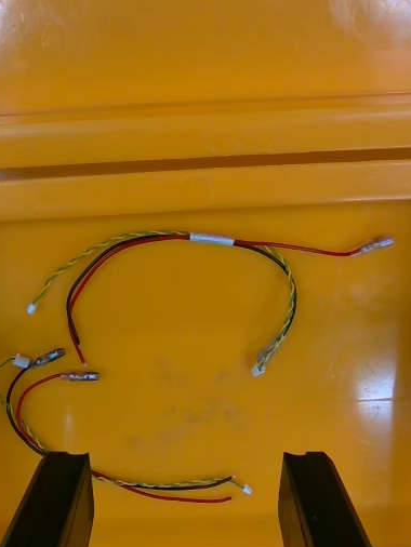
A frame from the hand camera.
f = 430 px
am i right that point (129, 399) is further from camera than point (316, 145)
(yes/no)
yes
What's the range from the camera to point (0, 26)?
18.6 cm
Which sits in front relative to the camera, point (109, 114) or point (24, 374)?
point (109, 114)
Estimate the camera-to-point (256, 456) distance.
28.1 cm
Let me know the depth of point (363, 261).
23.7 cm
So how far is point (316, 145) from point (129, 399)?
18.5 cm
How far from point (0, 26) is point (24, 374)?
18.5 cm
